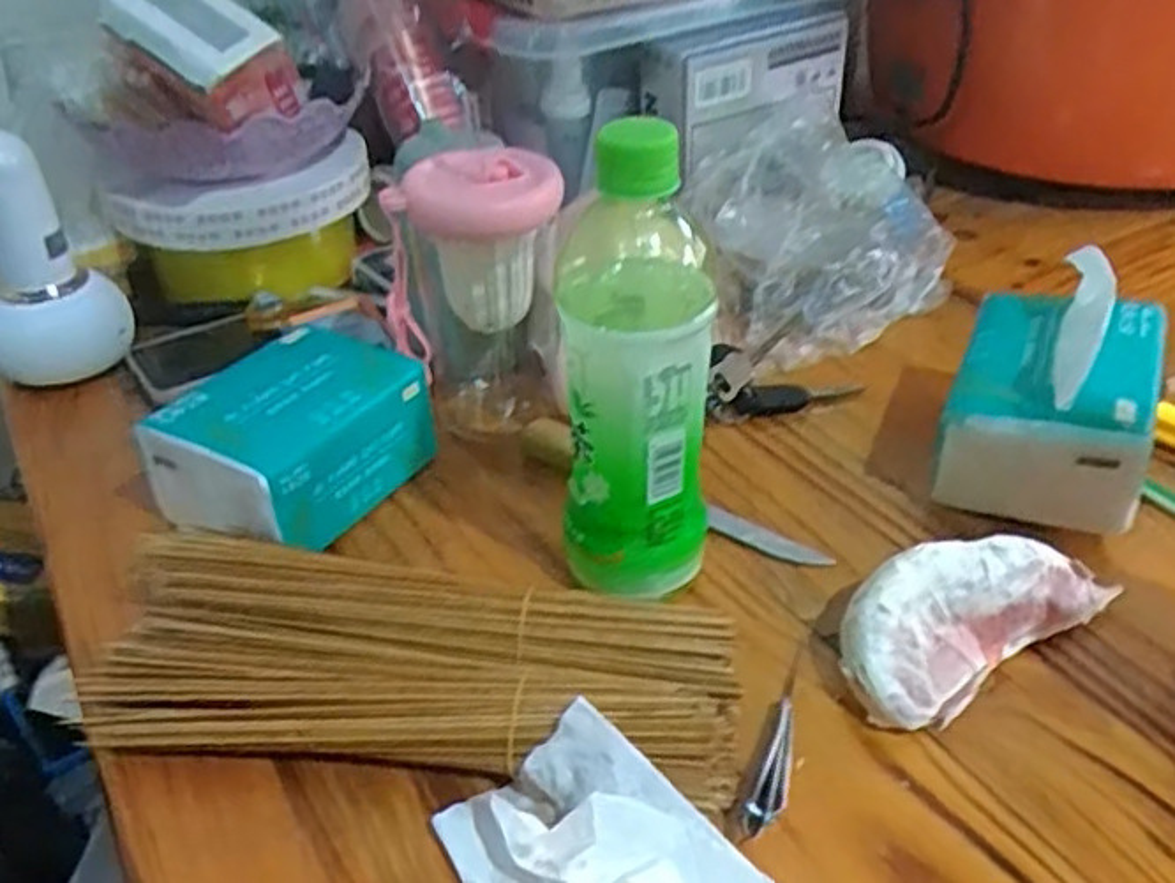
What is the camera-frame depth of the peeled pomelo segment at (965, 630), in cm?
43.8
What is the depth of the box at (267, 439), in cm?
52.6
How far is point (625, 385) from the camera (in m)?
0.399
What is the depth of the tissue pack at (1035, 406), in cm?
51.5
